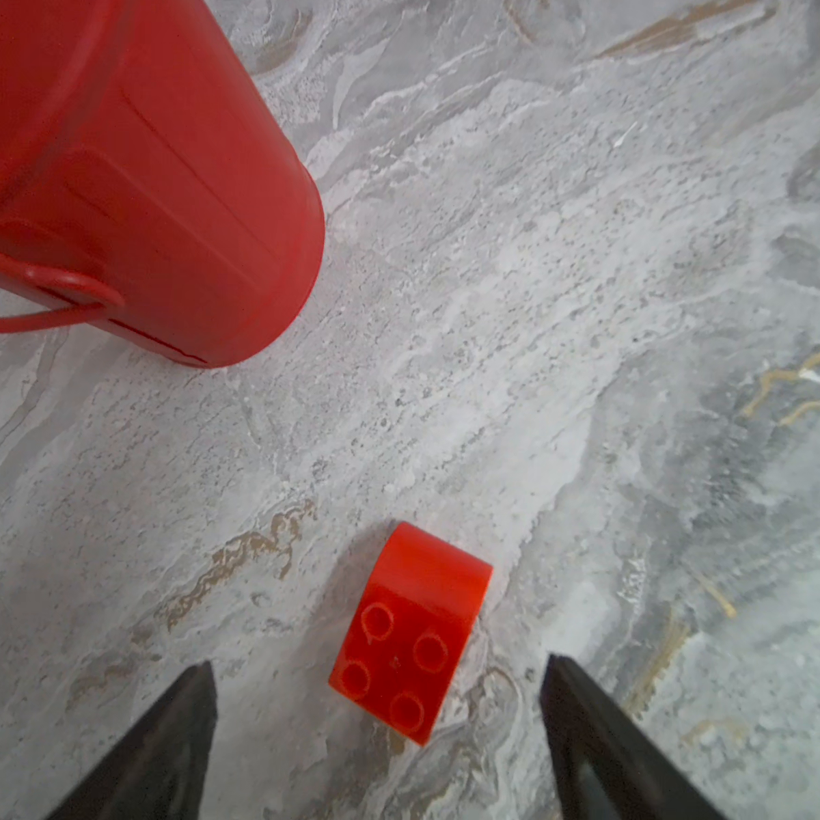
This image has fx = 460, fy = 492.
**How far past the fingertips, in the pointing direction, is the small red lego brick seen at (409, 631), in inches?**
Approx. 1.1 inches.

